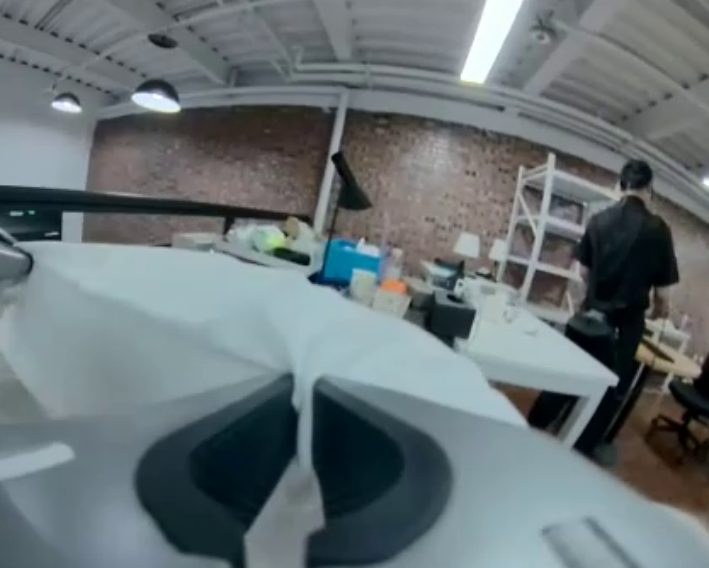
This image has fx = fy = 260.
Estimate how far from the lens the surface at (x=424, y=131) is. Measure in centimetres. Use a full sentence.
In camera coordinates, the surface at (x=424, y=131) has a depth of 263.1 centimetres.
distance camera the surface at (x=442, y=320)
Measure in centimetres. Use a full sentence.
The surface at (x=442, y=320) has a depth from the camera of 77.8 centimetres.
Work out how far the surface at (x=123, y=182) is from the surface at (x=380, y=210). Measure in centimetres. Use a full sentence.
The distance from the surface at (x=123, y=182) to the surface at (x=380, y=210) is 474.1 centimetres.
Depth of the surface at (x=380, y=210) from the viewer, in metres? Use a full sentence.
Looking through the camera, the surface at (x=380, y=210) is about 2.866 metres away.
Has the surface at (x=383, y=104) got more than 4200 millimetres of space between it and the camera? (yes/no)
No.
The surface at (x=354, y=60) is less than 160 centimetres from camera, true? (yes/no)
No.
